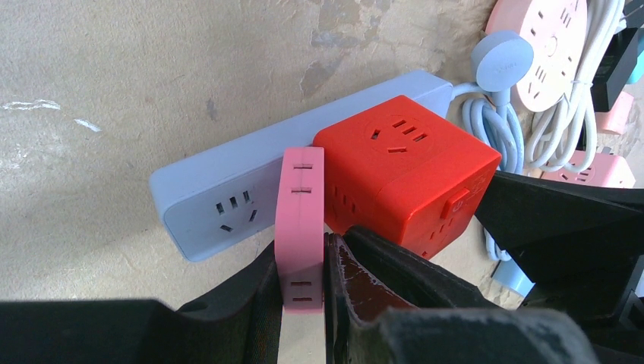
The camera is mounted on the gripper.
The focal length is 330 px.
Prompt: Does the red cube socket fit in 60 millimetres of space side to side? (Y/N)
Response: N

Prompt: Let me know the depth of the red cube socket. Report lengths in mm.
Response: 129 millimetres

